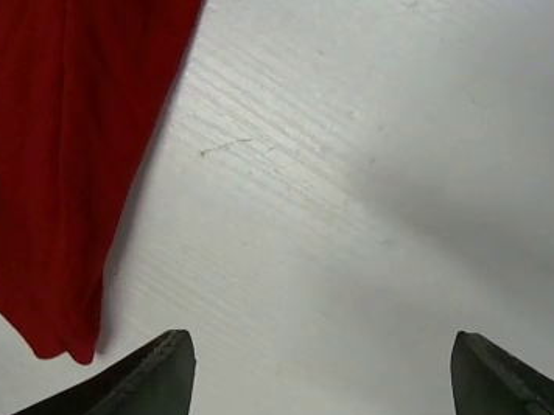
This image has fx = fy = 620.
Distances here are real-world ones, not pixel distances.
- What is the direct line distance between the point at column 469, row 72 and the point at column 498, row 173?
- I'd say 3.3 cm.
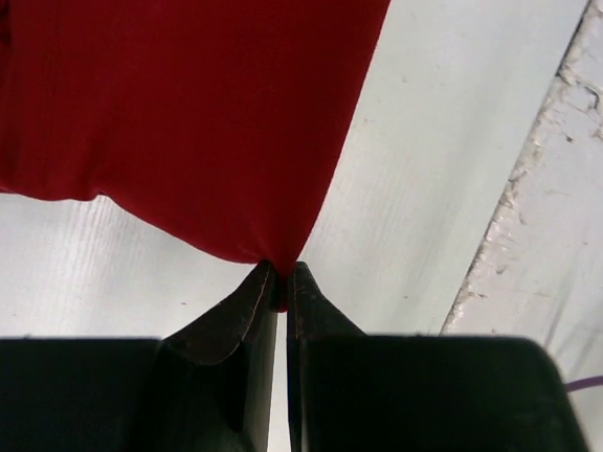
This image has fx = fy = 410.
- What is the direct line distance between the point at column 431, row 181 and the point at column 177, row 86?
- I'd say 18.2 cm.
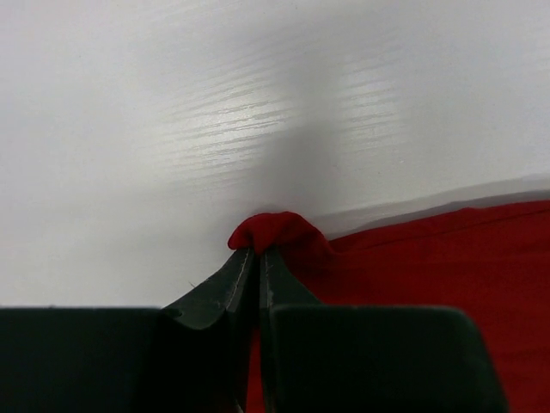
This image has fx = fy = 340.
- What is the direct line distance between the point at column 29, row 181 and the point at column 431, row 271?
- I'd say 18.4 cm.
